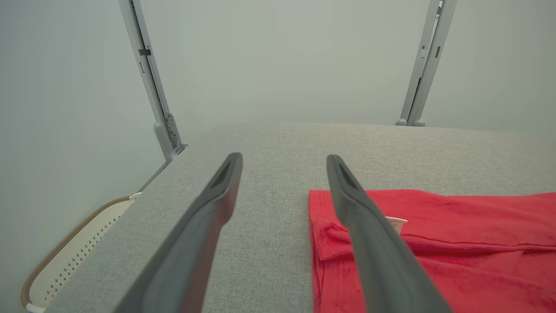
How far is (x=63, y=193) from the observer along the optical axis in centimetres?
47.4

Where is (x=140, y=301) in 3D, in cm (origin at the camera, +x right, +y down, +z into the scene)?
(-3.2, 3.6, 4.8)

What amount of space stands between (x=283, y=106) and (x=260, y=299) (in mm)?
728

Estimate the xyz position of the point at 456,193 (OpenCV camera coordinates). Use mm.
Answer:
(237, 58, 275)

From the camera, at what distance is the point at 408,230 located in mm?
208

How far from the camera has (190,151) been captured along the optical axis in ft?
1.386

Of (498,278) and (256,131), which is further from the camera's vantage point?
(256,131)

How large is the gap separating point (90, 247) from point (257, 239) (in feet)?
1.856

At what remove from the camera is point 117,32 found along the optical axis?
0.601m

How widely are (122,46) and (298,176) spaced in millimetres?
686

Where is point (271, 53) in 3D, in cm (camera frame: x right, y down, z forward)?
(-2.4, -34.3, 75.6)

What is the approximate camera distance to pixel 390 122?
833mm

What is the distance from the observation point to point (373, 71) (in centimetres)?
74.8

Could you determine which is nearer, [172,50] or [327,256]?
[327,256]

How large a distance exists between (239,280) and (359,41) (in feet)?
2.516

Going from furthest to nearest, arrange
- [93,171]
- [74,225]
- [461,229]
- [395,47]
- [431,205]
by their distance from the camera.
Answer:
1. [395,47]
2. [93,171]
3. [74,225]
4. [431,205]
5. [461,229]

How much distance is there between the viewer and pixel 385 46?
0.704m

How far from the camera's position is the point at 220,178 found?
0.087 meters

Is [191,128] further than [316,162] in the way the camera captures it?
Yes

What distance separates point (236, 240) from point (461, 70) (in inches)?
35.66

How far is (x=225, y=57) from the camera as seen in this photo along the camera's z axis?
30.67 inches

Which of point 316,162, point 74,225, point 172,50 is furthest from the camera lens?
point 172,50

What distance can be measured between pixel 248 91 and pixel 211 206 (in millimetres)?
806
